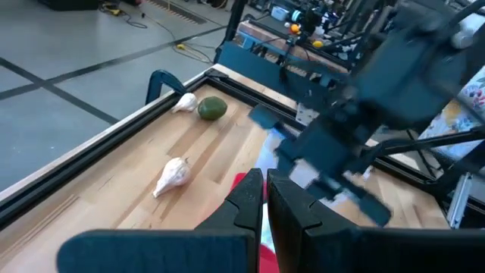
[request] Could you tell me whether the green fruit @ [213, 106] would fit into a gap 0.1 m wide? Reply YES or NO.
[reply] YES
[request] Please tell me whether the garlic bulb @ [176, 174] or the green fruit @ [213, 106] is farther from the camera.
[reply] The green fruit
